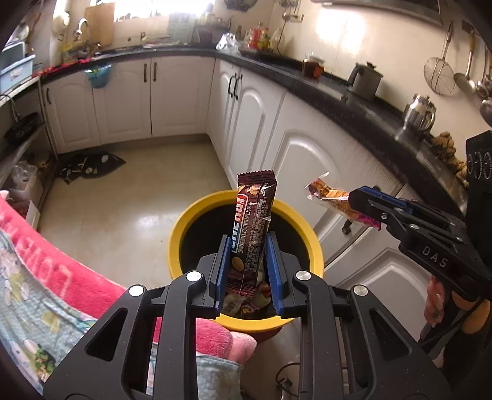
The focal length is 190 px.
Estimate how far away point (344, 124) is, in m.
0.30
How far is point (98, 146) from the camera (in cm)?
105.7
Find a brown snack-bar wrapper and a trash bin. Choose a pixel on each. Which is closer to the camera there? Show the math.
Brown snack-bar wrapper: pixel (257, 188), depth ~ 10.6 cm
Trash bin: pixel (197, 232), depth ~ 35.4 cm
Depths: 10.6 < 35.4
Closer: brown snack-bar wrapper
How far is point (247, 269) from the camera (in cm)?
10.6
